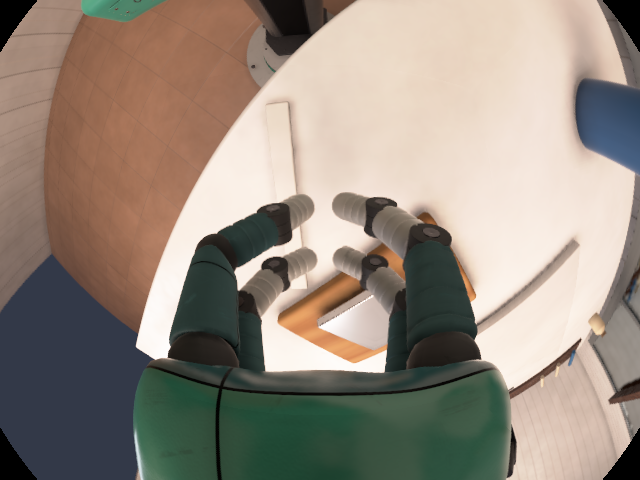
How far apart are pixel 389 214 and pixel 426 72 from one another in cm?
15.0

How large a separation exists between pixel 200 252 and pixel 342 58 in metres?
0.175

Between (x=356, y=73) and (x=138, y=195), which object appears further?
(x=138, y=195)

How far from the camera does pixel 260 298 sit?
107 millimetres

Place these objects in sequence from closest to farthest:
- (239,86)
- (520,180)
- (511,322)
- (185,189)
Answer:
1. (520,180)
2. (511,322)
3. (239,86)
4. (185,189)

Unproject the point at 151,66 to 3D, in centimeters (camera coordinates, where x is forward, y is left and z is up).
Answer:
(70.4, 92.4, 95.1)

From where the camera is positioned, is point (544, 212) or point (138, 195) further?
point (138, 195)

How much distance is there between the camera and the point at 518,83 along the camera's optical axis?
0.402 ft

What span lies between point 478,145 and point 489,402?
22.7 cm

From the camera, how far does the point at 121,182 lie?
1.066 metres

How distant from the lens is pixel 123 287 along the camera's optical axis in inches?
64.52

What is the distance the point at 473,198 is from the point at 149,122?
4.805 feet

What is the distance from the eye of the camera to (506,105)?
139mm

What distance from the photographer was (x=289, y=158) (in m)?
0.179

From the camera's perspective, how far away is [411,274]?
0.068 m

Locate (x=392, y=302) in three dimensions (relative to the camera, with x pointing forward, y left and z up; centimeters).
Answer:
(10.3, -3.6, -3.1)

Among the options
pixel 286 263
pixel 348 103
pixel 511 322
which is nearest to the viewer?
pixel 286 263

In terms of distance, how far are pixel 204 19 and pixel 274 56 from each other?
1.772 feet

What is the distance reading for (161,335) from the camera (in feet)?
1.207

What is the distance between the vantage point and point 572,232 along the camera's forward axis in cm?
21.0

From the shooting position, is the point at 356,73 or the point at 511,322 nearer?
the point at 356,73

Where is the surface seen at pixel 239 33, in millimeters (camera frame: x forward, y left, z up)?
(680, 378, 969)

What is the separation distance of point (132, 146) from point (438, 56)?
1557 millimetres
